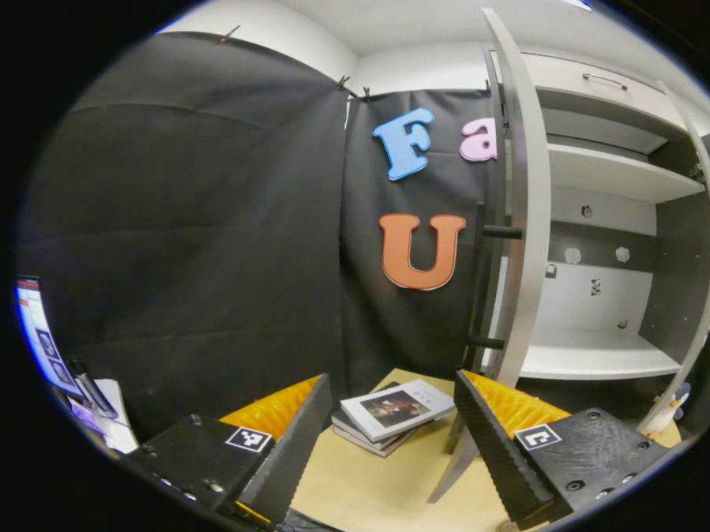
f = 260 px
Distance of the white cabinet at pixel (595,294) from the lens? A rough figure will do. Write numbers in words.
forty-two centimetres
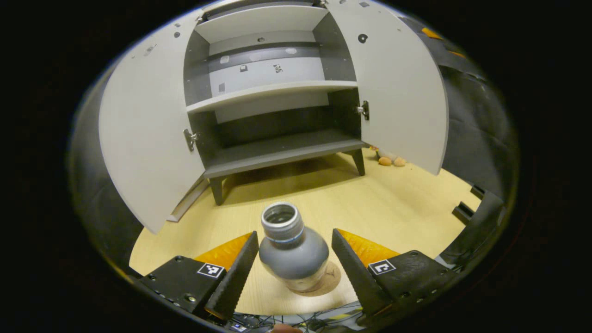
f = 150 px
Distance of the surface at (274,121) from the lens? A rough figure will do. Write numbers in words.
fifty-four centimetres
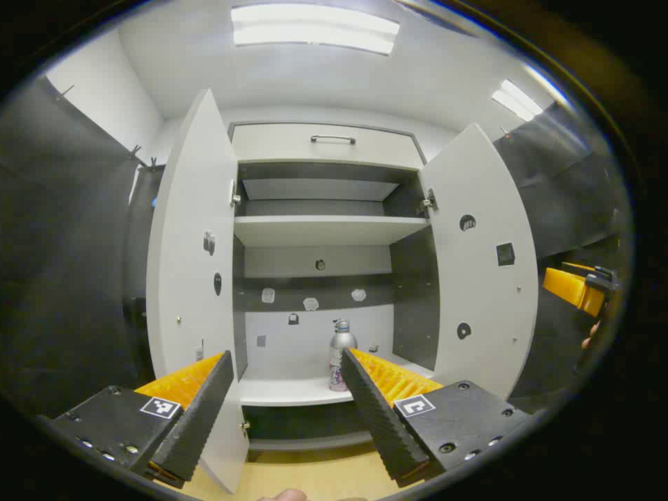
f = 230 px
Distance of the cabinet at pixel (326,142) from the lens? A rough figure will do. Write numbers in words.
forty-nine centimetres
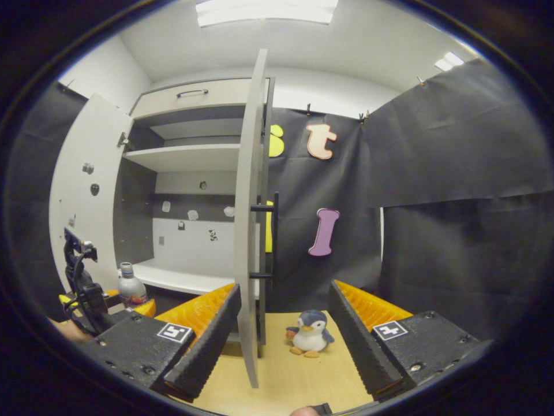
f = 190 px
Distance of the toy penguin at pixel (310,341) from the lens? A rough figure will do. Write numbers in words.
forty-seven centimetres
